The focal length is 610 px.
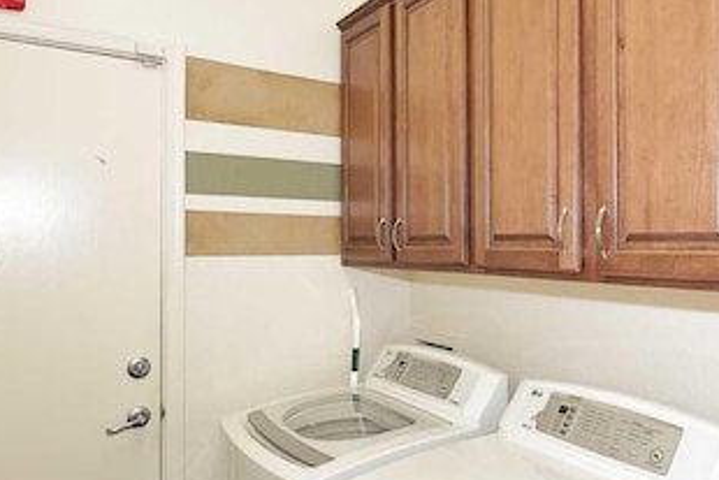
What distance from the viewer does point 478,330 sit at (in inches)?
85.0

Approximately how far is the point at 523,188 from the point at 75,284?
4.55 ft

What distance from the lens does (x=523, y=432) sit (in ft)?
5.03

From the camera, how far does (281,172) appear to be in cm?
229

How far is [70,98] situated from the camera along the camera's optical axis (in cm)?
201

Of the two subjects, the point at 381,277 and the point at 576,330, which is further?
the point at 381,277

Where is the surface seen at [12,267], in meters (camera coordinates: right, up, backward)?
(-0.96, -0.08, -1.95)

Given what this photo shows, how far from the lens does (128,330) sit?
2.08 m

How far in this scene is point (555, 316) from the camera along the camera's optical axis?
1.84 m

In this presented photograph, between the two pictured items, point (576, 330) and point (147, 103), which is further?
point (147, 103)

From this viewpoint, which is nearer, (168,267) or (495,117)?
(495,117)

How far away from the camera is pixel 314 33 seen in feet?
7.70

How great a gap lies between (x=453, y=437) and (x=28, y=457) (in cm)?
123

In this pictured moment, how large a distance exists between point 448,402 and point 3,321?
1.29m

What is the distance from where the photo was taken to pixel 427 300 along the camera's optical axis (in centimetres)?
244

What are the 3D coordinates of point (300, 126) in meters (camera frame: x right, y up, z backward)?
(-0.19, 0.42, -2.33)

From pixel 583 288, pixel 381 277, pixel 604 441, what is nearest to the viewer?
pixel 604 441

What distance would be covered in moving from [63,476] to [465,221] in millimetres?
1419

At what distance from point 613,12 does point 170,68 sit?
4.79 feet

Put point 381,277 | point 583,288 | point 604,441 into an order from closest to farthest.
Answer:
1. point 604,441
2. point 583,288
3. point 381,277

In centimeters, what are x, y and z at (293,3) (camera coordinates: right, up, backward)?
(-22, 88, -232)

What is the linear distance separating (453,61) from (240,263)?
1.05m

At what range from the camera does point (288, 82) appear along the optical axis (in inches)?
90.5
